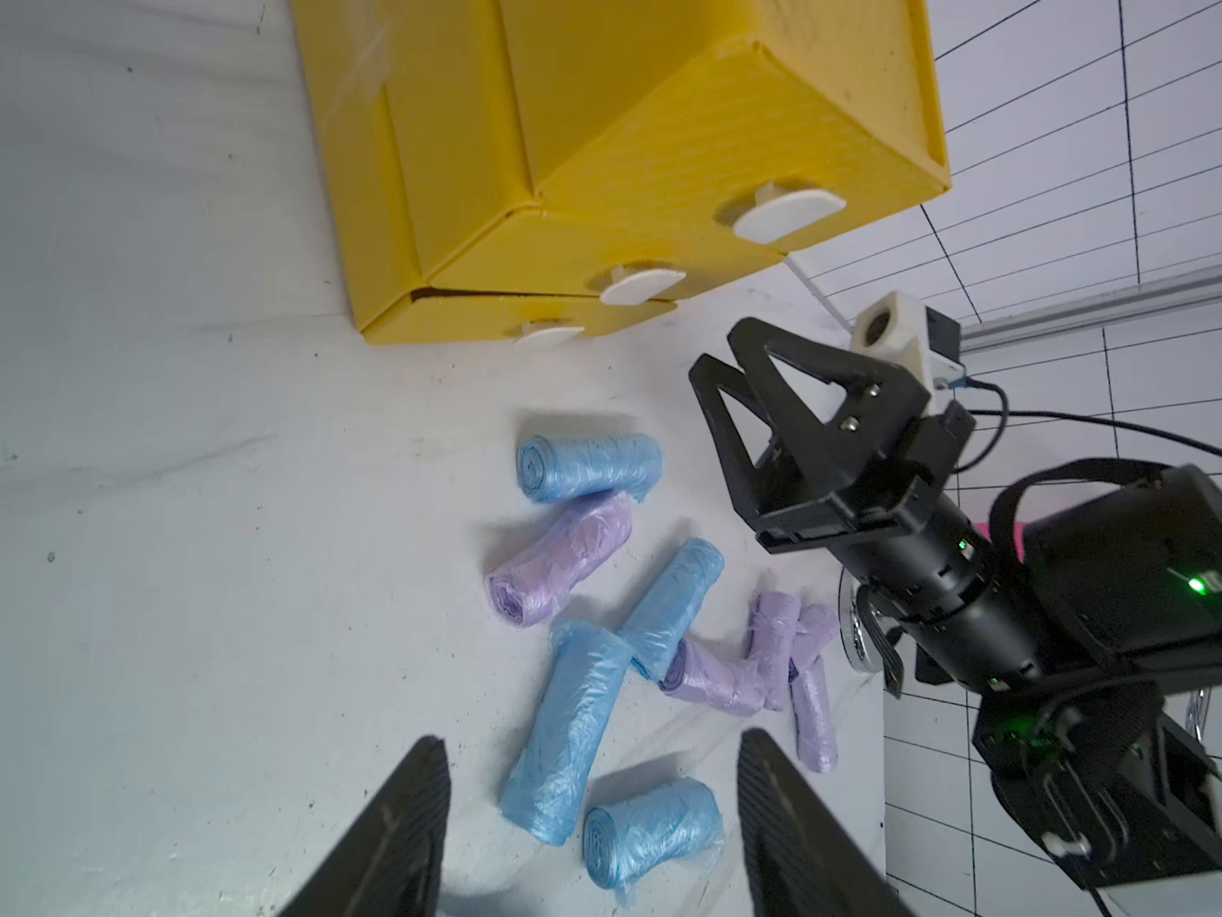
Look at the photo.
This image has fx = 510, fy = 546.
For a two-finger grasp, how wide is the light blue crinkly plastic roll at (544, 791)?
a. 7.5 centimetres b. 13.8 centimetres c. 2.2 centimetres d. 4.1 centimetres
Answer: d.
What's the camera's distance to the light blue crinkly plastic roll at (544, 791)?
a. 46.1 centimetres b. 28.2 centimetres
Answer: b.
